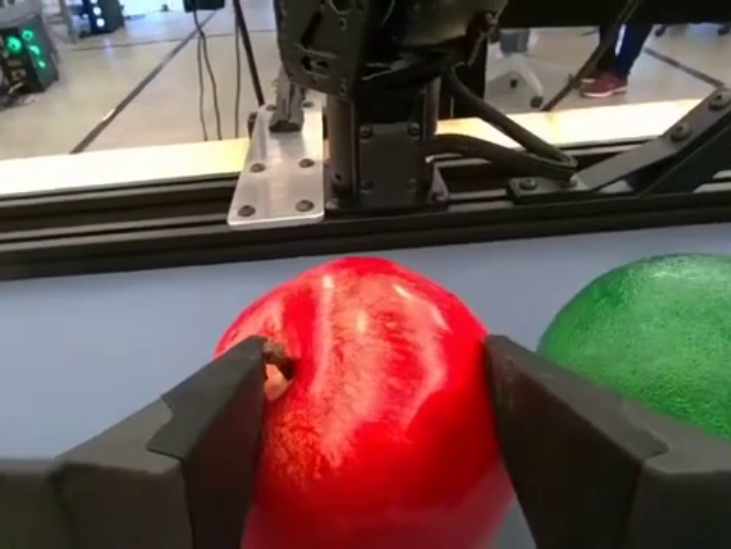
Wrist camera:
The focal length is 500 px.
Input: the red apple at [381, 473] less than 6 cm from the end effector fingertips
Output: yes
